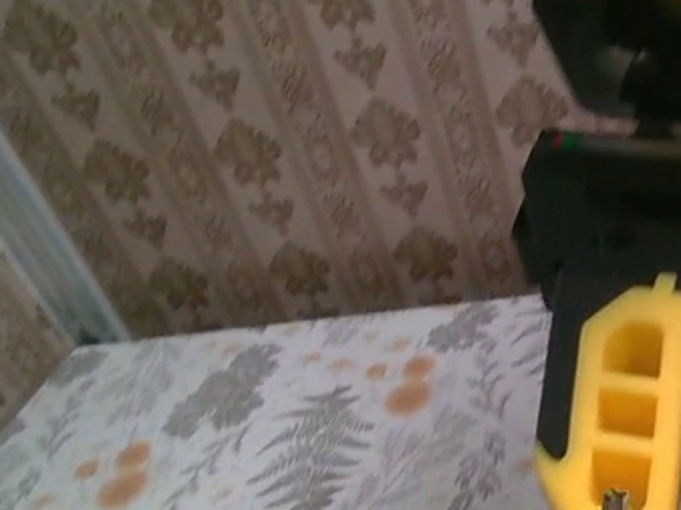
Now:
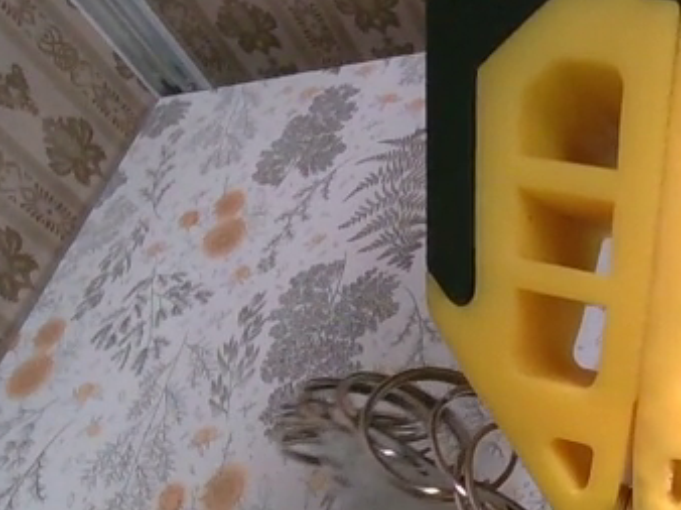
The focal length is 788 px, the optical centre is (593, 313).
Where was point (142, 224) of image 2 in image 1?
[32, 474]
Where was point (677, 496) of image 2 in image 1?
moved
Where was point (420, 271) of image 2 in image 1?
out of view
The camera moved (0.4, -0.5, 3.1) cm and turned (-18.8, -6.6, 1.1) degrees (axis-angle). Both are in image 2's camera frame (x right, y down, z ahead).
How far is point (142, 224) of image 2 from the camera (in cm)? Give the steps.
Match in image 1: (32, 474)
Lens distortion: too large to triangulate
Estimated depth ≈ 69.7 cm
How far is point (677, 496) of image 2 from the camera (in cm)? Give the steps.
Match in image 1: it moved, so can't triangulate
Estimated depth ≈ 8.8 cm
